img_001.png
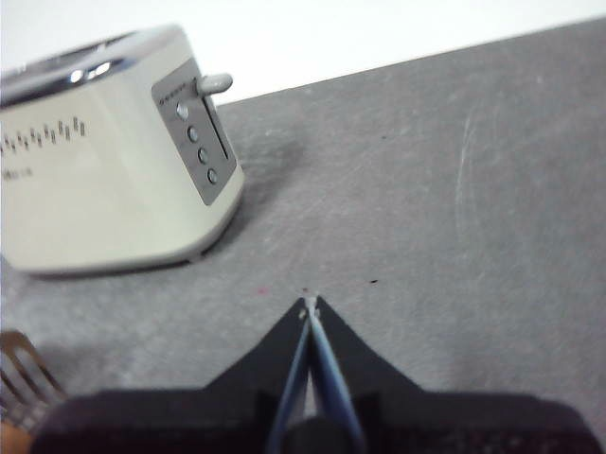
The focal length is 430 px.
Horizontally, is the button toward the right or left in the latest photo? Left.
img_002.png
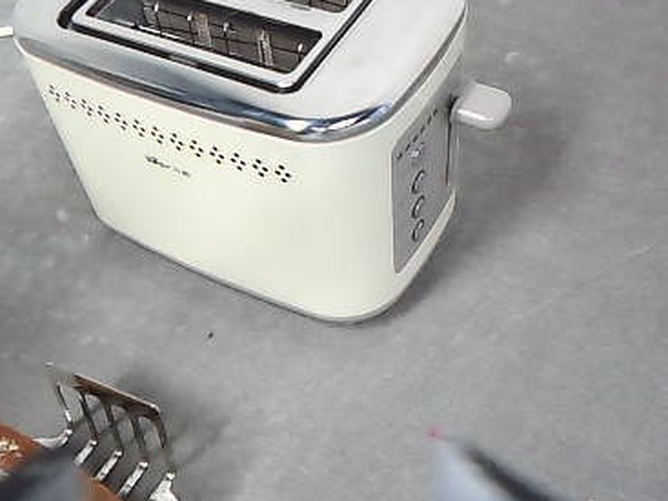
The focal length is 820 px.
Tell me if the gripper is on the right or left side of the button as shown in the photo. Left.
